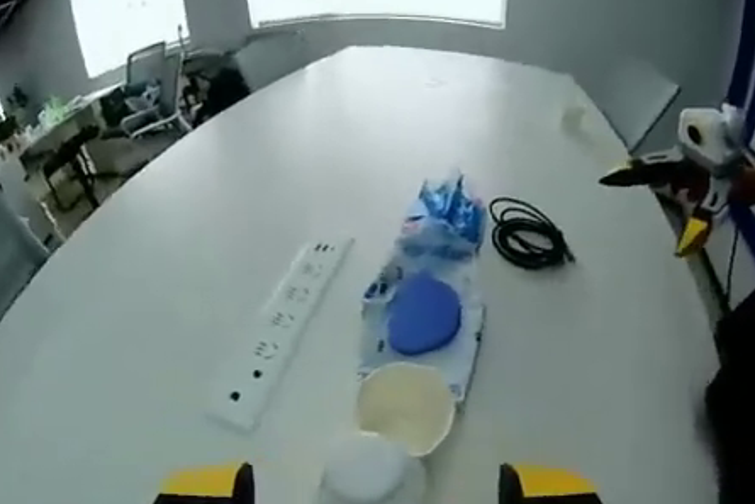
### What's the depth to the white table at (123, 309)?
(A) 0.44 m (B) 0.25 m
A

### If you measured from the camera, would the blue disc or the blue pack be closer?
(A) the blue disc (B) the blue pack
A

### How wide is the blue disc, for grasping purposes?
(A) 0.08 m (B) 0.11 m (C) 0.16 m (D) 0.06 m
A

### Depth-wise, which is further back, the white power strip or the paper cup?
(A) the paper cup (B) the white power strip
B

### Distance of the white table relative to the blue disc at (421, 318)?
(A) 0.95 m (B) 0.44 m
B

